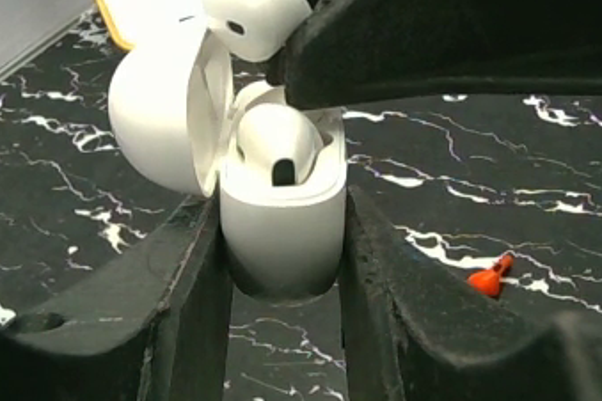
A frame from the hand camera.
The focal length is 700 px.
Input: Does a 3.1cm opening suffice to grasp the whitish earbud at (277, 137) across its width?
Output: yes
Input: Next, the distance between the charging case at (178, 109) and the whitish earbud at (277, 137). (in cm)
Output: about 1.6cm
